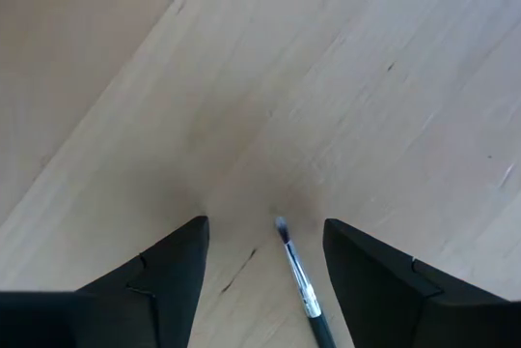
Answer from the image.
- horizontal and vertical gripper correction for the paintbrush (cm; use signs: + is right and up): (1.8, -2.7)
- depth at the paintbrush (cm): 10.4
